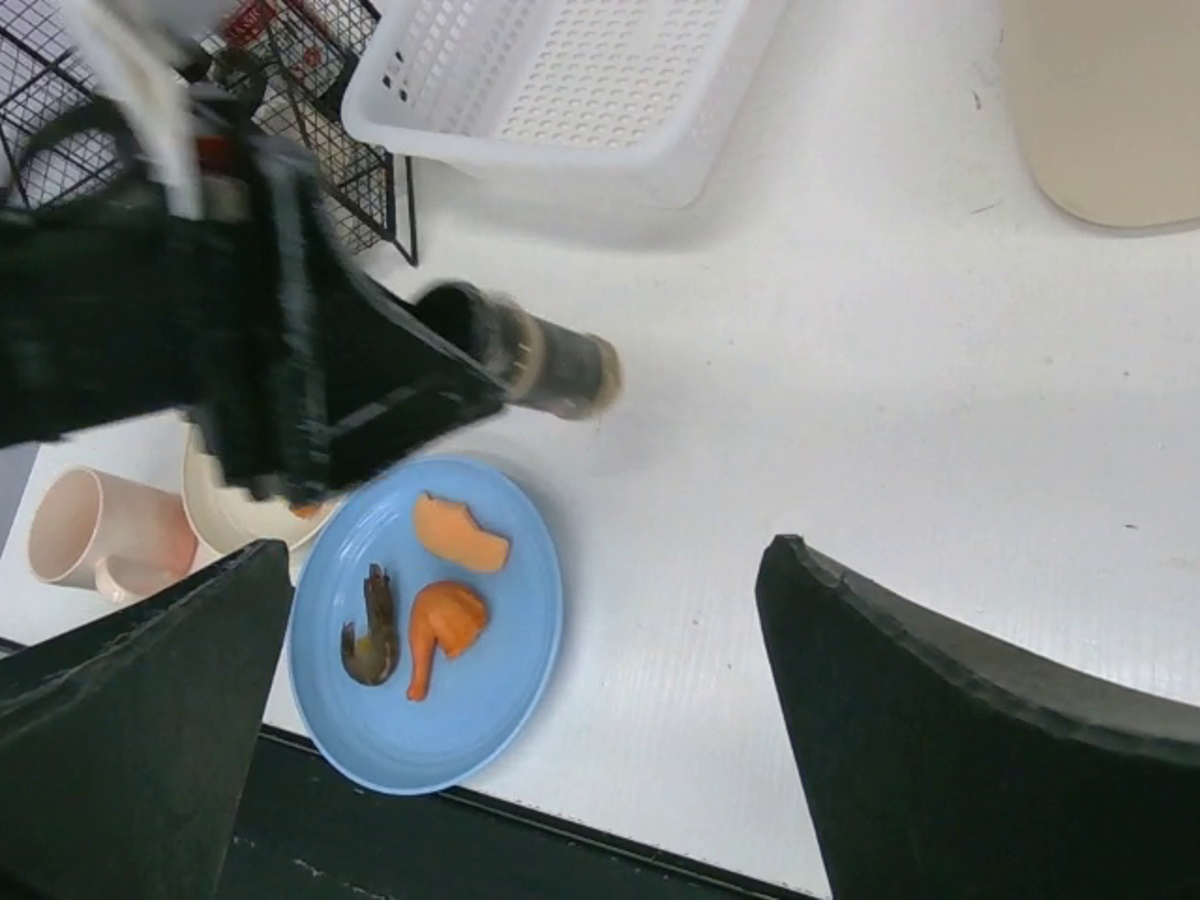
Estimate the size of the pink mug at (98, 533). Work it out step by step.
True size: about 12.0 cm
Opposite edges: (36, 515), (192, 562)
Size in the image = sqrt((192 - 36)^2 + (562 - 515)^2) = 163 px
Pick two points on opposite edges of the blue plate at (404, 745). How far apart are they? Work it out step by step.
True size: about 20.1 cm
Opposite edges: (386, 792), (465, 461)
Size in the image = sqrt((465 - 386)^2 + (792 - 461)^2) = 340 px
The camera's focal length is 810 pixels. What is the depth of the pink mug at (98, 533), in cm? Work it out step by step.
Depth = focal length * true size / size in the image = 810 * 12.0 / 163 = 59.6 cm
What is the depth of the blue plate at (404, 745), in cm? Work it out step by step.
Depth = focal length * true size / size in the image = 810 * 20.1 / 340 = 47.9 cm
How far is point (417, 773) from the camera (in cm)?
46.2
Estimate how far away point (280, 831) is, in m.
0.51
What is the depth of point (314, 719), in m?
0.50
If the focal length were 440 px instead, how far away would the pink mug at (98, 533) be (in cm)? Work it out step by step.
Depth = focal length * true size / size in the image = 440 * 12.0 / 163 = 32.4 cm
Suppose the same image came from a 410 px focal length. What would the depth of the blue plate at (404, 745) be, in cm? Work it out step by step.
Depth = focal length * true size / size in the image = 410 * 20.1 / 340 = 24.2 cm
